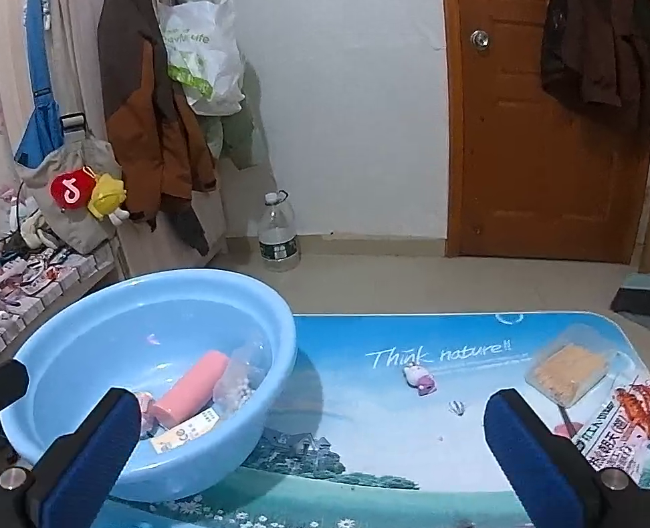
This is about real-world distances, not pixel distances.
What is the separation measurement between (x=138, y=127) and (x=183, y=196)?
260 millimetres

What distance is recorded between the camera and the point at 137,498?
0.767ft

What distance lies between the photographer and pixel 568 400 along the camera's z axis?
0.32 meters

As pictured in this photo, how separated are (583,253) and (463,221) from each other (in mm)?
602

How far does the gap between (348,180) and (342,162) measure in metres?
0.08

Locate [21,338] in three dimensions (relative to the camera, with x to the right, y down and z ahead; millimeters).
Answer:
(-735, 179, 779)

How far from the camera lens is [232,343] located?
39.3cm

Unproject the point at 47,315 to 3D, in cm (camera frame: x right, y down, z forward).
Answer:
(-71.2, 13.0, 86.9)

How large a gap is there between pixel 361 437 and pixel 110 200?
922 mm

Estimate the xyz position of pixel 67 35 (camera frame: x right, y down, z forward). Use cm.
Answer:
(-70.7, -63.9, 83.5)

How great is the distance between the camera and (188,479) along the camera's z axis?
23.3 centimetres

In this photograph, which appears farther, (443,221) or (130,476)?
(443,221)

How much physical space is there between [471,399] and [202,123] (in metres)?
1.18

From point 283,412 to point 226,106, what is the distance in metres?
1.10

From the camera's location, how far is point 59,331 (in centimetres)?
34.2

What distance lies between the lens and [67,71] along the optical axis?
872 mm

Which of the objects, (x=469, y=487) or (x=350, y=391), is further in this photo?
(x=350, y=391)

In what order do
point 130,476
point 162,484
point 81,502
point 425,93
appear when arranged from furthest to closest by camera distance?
point 425,93
point 162,484
point 130,476
point 81,502

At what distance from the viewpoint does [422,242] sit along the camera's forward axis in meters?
1.75

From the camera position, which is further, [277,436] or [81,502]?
[277,436]

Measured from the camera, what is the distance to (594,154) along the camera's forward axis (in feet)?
4.51

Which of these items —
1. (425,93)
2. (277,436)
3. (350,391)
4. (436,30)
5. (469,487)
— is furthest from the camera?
(425,93)

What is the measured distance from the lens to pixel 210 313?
15.80 inches
